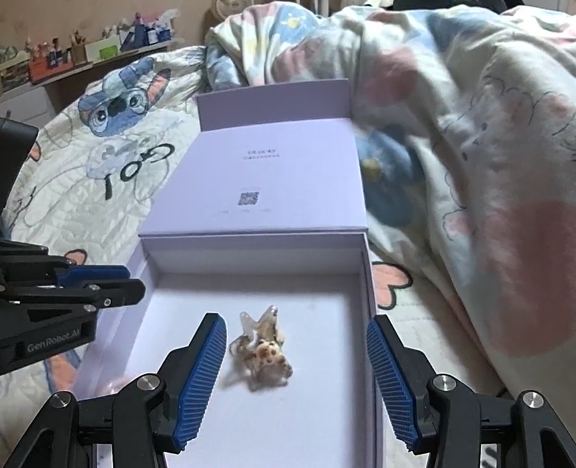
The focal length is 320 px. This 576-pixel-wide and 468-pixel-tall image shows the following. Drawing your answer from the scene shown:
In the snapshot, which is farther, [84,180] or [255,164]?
[84,180]

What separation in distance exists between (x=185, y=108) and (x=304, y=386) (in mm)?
691

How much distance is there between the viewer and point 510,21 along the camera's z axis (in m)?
0.228

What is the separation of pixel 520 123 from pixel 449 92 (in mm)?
105

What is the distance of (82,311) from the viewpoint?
131 mm

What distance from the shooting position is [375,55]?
0.351 meters

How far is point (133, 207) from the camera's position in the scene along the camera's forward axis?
1.381ft

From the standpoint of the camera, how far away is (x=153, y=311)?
29.4cm

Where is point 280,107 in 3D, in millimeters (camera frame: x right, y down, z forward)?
(-11, -179, 425)

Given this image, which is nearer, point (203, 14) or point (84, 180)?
point (84, 180)

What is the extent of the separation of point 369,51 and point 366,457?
0.444m

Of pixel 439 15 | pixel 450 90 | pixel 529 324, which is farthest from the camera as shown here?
pixel 439 15

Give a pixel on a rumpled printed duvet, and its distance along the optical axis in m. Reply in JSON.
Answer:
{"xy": [535, 194], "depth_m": 0.179}

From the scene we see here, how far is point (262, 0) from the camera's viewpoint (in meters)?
1.586

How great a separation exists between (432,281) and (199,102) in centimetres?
39.3

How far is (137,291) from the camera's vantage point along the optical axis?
7.90 inches

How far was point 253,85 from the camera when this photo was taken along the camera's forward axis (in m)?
0.563

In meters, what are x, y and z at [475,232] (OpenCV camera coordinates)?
(0.156, -0.001, 0.232)
